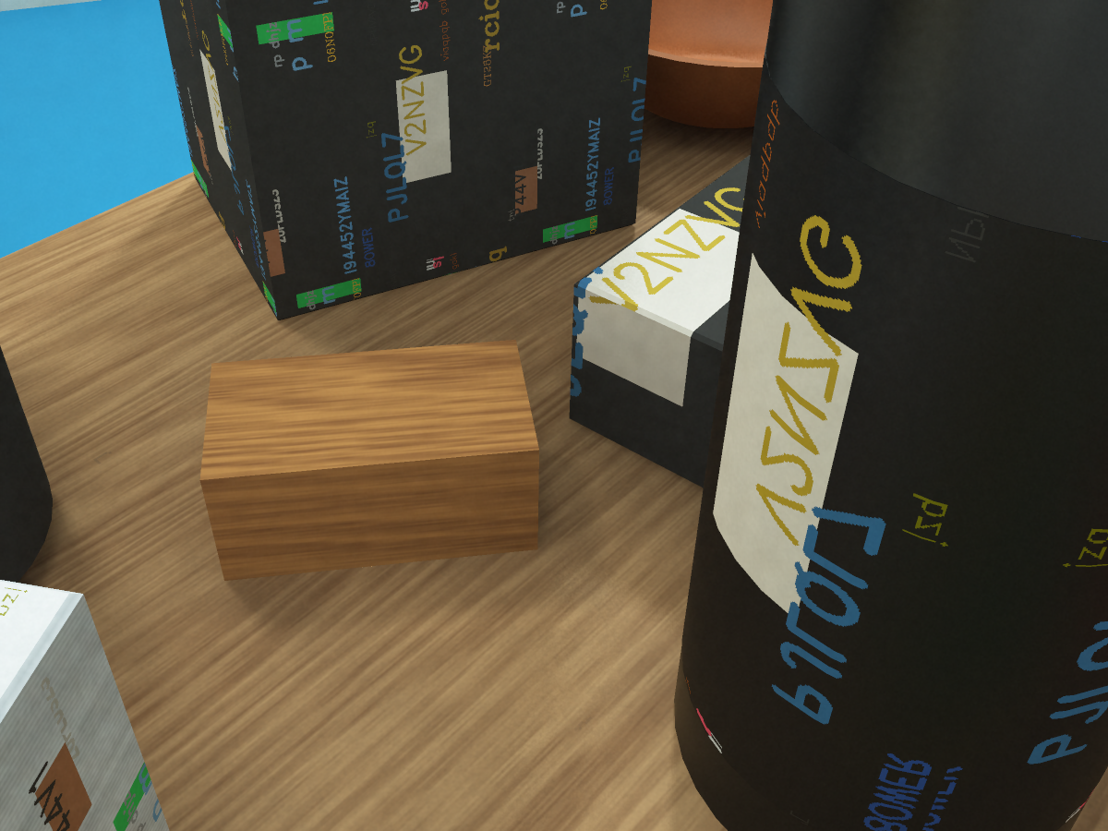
Depth estimate for the block @ (369,459), please. roughly 20.1 cm
Need to know if the spot at pixel (245,258) is further from the camera than the spot at pixel (272,476). yes
Between the spot at pixel (368,31) and the block @ (369,459), what's the distance? roughly 9.3 cm
how far behind the spot at pixel (1054,115), depth-wise, is the spot at pixel (192,781)? roughly 9.0 cm
Compared with the spot at pixel (307,196), is the spot at pixel (216,587) closer to the camera? yes
